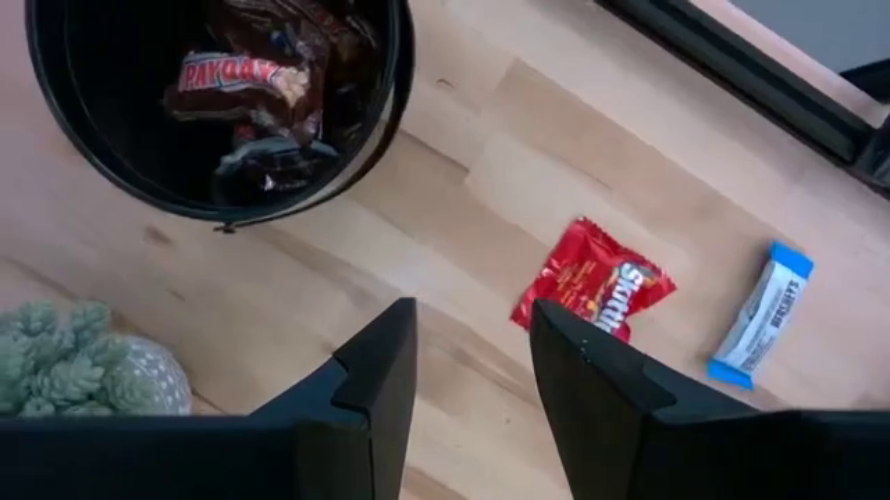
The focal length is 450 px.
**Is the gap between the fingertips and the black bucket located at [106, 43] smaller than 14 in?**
Yes

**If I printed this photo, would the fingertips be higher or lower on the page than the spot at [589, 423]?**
Higher

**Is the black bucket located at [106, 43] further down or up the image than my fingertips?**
Up

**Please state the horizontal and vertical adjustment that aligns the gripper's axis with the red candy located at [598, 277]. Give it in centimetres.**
Right by 9 cm, down by 6 cm

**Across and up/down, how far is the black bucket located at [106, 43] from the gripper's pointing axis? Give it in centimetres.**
Left by 16 cm, up by 7 cm

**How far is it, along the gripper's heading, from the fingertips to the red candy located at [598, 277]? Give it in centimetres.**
16 cm

